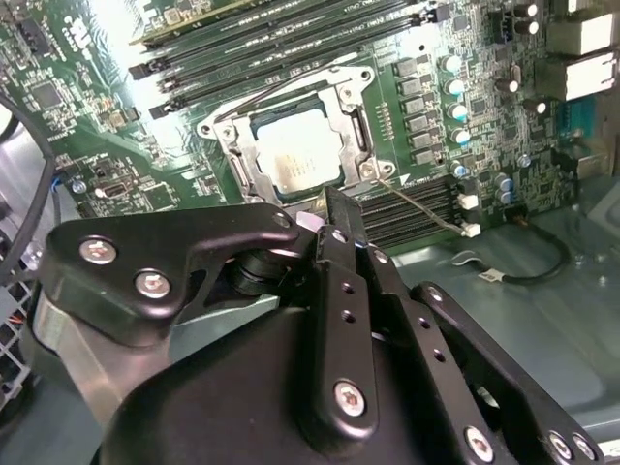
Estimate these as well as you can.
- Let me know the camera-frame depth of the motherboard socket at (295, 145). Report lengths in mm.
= 219
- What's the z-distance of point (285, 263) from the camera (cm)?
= 11.3
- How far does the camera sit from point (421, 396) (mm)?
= 75
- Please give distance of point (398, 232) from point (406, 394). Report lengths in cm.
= 18.4
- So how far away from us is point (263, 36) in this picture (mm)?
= 197
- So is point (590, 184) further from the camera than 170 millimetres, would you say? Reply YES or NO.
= YES
